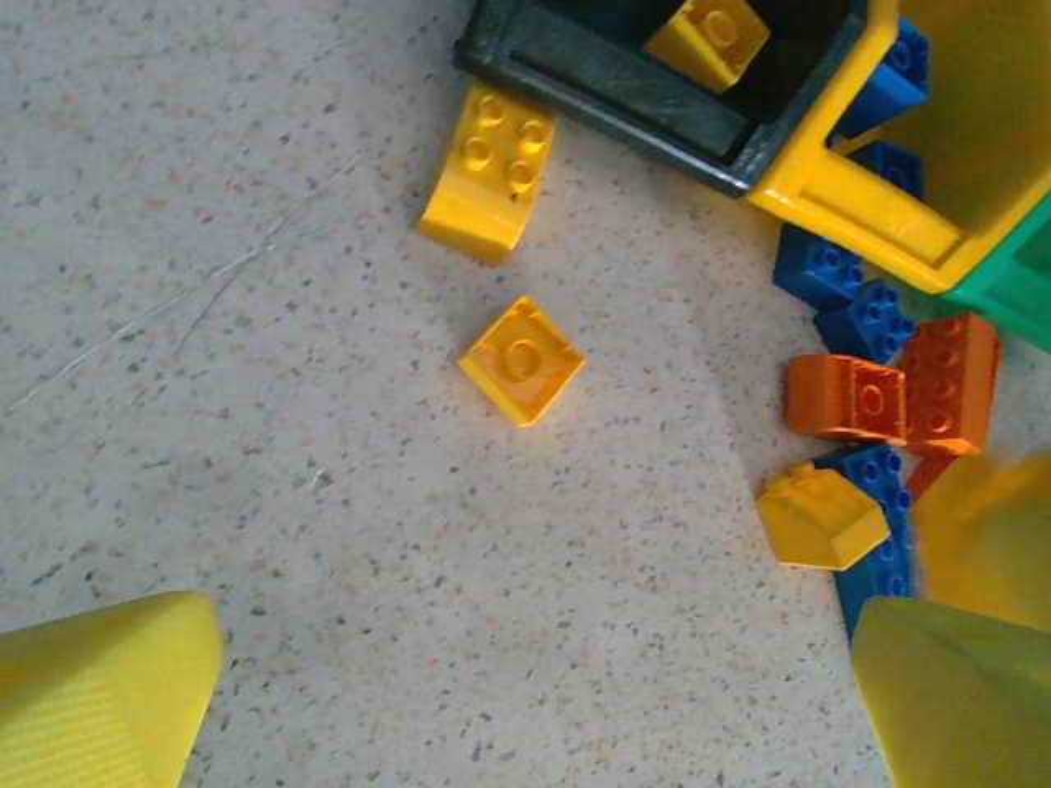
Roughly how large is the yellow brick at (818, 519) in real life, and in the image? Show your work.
Physical size ≈ 4.2 cm
Edge pixels: (789, 472), (848, 565)
Size in the image = √((848 - 789)² + (565 - 472)²) = 110 px
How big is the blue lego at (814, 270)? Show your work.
Physical size ≈ 3.8 cm
Edge pixels: (777, 253), (857, 291)
Size in the image = √((857 - 777)² + (291 - 253)²) = 89 px
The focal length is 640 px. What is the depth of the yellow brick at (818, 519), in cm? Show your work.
Depth = focal length · physical size / size in the image = 640 · 4.2 / 110 = 24.4 cm
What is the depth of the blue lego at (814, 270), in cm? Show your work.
Depth = focal length · physical size / size in the image = 640 · 3.8 / 89 = 27.3 cm
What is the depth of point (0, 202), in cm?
16.3
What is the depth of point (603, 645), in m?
0.22
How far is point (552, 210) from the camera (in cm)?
23.8
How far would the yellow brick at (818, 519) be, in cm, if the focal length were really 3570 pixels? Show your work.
Depth = focal length · physical size / size in the image = 3570 · 4.2 / 110 = 136.3 cm
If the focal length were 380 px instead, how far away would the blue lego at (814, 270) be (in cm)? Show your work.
Depth = focal length · physical size / size in the image = 380 · 3.8 / 89 = 16.2 cm
